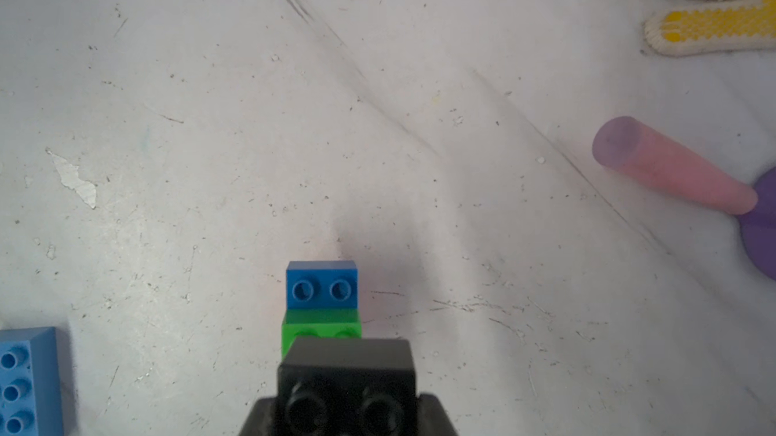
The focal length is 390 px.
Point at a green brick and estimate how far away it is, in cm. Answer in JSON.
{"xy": [305, 322], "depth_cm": 15.6}
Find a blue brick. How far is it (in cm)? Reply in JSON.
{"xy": [11, 363], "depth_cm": 20.6}
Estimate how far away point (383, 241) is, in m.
0.230
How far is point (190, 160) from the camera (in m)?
0.224
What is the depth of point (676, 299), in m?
0.238
